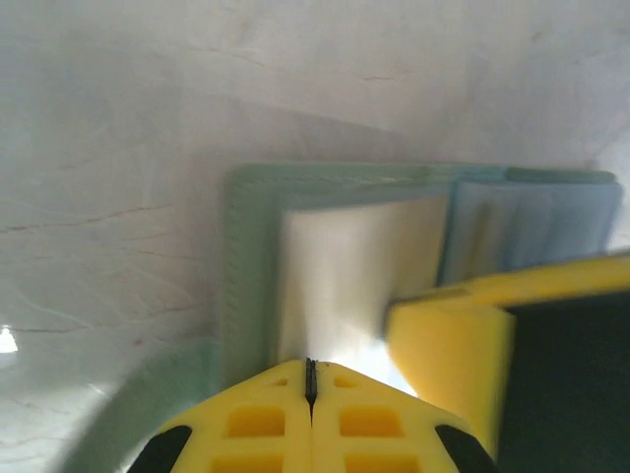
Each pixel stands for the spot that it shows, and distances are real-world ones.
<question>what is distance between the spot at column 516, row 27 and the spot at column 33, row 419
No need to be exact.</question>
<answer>164 millimeters.</answer>
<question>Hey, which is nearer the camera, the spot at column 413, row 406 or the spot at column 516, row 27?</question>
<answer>The spot at column 413, row 406.</answer>
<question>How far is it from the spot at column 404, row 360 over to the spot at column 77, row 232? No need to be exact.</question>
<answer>85 millimeters.</answer>
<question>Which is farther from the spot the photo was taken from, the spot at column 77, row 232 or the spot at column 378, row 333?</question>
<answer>The spot at column 378, row 333.</answer>
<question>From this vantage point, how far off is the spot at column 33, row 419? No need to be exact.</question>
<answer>87 millimeters.</answer>
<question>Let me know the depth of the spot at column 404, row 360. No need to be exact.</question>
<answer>105 millimeters.</answer>
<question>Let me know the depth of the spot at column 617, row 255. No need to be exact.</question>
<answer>103 millimeters.</answer>
